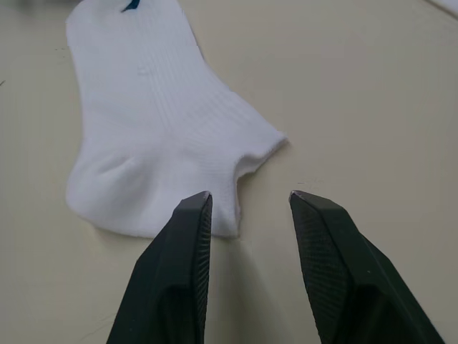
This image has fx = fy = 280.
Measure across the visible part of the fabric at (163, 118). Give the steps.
Actual span ≈ 9.4 cm
Opposite edges: (83, 118), (262, 118)
Span in the image = 262 − 83 = 179 px
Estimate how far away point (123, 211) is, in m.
0.11
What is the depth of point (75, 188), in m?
0.11
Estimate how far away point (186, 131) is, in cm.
12.9
